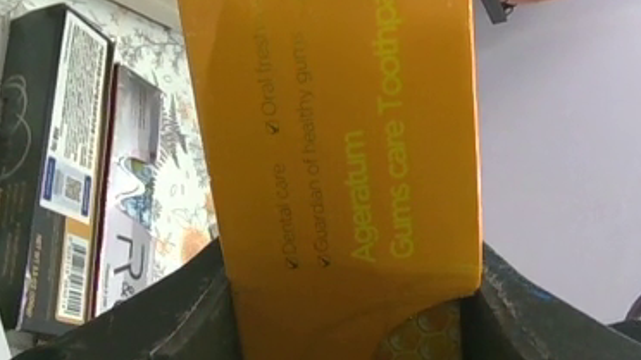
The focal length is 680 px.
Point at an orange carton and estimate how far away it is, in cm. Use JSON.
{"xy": [324, 26], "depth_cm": 9.4}
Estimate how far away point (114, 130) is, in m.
0.405
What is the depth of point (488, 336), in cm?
9.5
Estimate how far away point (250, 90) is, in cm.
9.7
